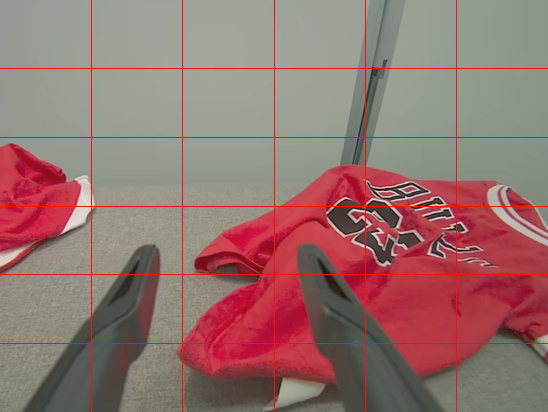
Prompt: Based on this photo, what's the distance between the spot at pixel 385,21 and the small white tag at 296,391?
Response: About 26.9 inches.

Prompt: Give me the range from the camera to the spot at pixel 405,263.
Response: About 11.1 inches.

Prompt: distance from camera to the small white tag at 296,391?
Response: The camera is 7.4 inches from the small white tag at 296,391.

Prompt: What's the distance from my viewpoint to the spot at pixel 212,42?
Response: It's roughly 24.6 inches from the lens.

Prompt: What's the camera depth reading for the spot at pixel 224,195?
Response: That's 16.8 inches.

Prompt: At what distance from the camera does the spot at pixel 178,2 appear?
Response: It's about 22.9 inches away.

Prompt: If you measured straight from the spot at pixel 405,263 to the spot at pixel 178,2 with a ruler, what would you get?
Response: approx 22.1 inches

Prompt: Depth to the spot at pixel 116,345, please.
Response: About 2.7 inches from the camera.

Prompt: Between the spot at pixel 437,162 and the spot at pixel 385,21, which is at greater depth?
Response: The spot at pixel 437,162, it's more distant.

